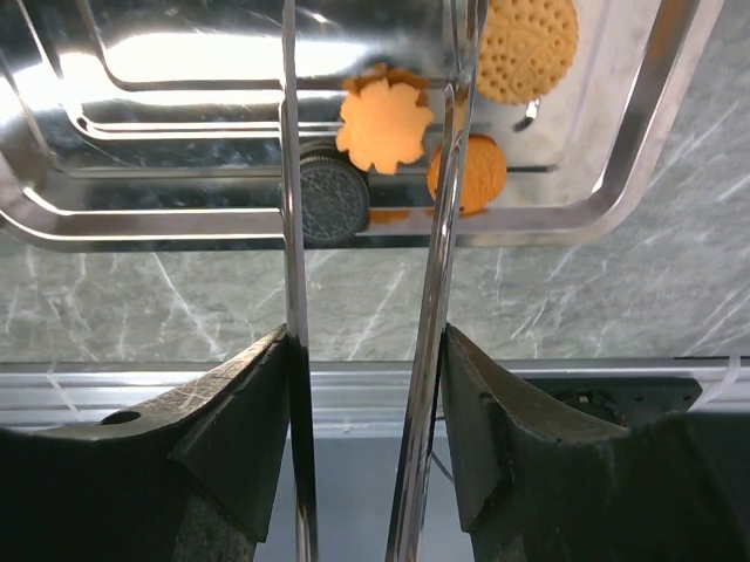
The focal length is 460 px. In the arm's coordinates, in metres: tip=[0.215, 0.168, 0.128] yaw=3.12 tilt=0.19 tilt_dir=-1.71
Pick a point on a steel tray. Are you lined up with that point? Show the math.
Steel tray: pixel (138, 104)
Where the gripper would land: (370, 176)
Offset right in the picture ≈ -0.108 m
Offset up in the picture ≈ 0.037 m
Picture right, in the arm's axes = (cos(yaw), sin(yaw)) = (cos(3.12), sin(3.12)) = (-1.000, 0.022)
Picture up, in the arm's axes = (-sin(yaw), cos(yaw)) = (-0.022, -1.000)
Move = offset right × picture right + offset up × picture up = -0.108 × (-1.000, 0.022) + 0.037 × (-0.022, -1.000) = (0.107, -0.039) m
Target = tip + move = (0.215, 0.168) + (0.107, -0.039) = (0.322, 0.129) m
Distance to move = √(0.107² + (-0.039)²) = 0.114 m
Lined up (within 0.02 m)? 0.114 ≥ 0.02, so no
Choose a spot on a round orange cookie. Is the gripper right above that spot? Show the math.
Round orange cookie: pixel (381, 134)
Where the gripper would land: (370, 176)
Offset right in the picture ≈ 0.006 m
Offset up in the picture ≈ 0.025 m
Picture right, in the arm's axes = (cos(yaw), sin(yaw)) = (cos(3.12), sin(3.12)) = (-1.000, 0.022)
Picture up, in the arm's axes = (-sin(yaw), cos(yaw)) = (-0.022, -1.000)
Move = offset right × picture right + offset up × picture up = 0.006 × (-1.000, 0.022) + 0.025 × (-0.022, -1.000) = (-0.007, -0.025) m
Target = tip + move = (0.215, 0.168) + (-0.007, -0.025) = (0.208, 0.143) m
Distance to move = √((-0.007)² + (-0.025)²) = 0.026 m
Lined up (within 0.02 m)? 0.026 ≥ 0.02, so no
